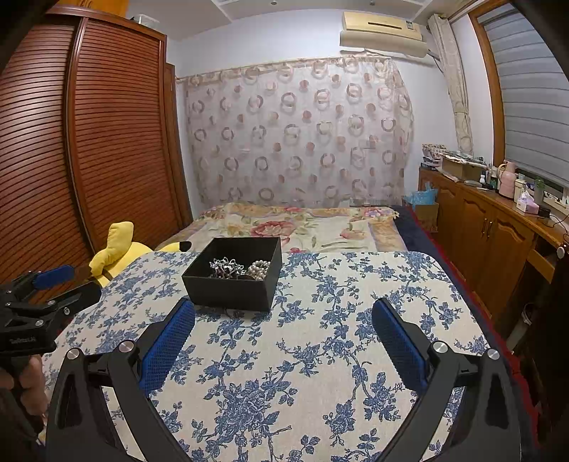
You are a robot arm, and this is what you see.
> Estimate the camera's range to pixel (259,170).
(a) 2.1 m (b) 4.4 m
a
> i need the depth for pixel (322,106)
(a) 7.8 m (b) 3.7 m (c) 1.8 m (d) 0.8 m
c
> Tell me how far into the scene pixel (347,160) sits, measured from the camera.
(a) 3.3 m (b) 2.0 m
b
> how about pixel (318,134), is it farther than 1 m from the camera
(a) No (b) Yes
b
> How far away from the viewer does pixel (414,150) sit?
(a) 1.8 m (b) 2.5 m (c) 3.6 m (d) 5.0 m
a
> Roughly how far is pixel (322,106) from pixel (318,134) in the actual scene?
(a) 0.2 m (b) 0.3 m
b
> Pixel (225,117) and pixel (414,150): distance?
(a) 2.0 m (b) 4.1 m
a
> What's the depth of pixel (436,245) in this frame?
(a) 0.9 m (b) 1.4 m (c) 0.6 m (d) 2.2 m
a
